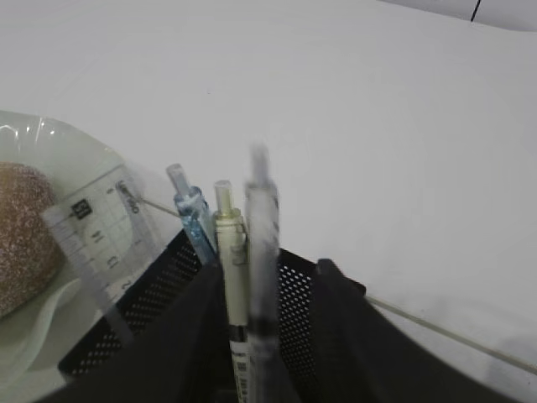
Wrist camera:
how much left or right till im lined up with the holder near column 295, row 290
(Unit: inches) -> right by 0.5
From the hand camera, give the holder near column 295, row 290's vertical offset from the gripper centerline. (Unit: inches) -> down by 1.1
